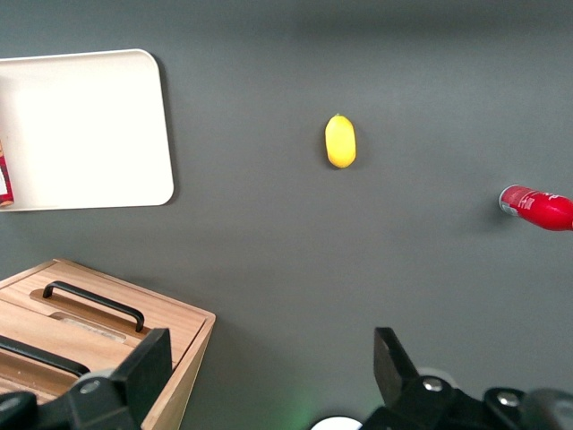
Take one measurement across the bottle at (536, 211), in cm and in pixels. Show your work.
Real span: about 4.9 cm
Opposite edges: (533, 223), (541, 192)
Apparent span = sqrt((541 - 533)^2 + (223 - 192)^2) = 32 px
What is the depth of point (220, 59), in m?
0.576
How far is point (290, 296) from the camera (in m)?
0.660
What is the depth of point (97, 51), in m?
0.585
